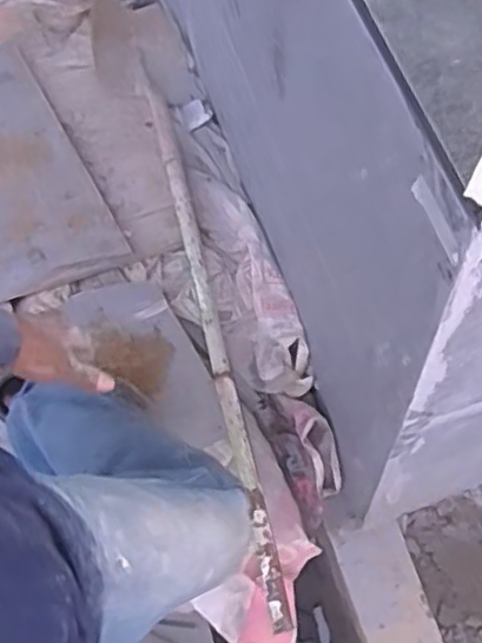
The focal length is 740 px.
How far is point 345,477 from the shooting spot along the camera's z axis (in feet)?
4.360

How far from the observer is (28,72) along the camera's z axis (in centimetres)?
161.8

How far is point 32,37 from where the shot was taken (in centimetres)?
167.8

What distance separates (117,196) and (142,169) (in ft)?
0.231

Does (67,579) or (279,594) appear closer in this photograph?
(67,579)

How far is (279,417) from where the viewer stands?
1.380 metres

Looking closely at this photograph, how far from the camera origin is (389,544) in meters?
1.306

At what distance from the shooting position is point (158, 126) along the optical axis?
152.3 cm

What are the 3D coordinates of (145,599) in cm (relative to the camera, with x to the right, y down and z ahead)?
(-8.1, 24.5, 65.1)

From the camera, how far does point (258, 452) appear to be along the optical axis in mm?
1328

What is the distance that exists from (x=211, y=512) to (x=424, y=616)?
682 millimetres

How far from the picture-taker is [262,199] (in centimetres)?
146.4

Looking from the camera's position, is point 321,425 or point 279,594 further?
point 321,425

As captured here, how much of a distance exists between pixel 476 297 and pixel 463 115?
0.513 ft

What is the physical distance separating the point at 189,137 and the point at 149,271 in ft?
1.010

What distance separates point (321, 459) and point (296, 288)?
326mm

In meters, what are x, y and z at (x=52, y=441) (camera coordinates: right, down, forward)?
(-0.236, 0.158, 0.992)

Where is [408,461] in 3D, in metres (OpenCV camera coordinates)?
(0.240, 0.201, 1.018)

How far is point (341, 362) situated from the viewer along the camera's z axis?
1.337 m

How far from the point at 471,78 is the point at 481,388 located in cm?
39.0

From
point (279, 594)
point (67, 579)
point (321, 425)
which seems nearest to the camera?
point (67, 579)

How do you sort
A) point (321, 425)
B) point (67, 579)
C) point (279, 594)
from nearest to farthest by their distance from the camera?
point (67, 579) < point (279, 594) < point (321, 425)
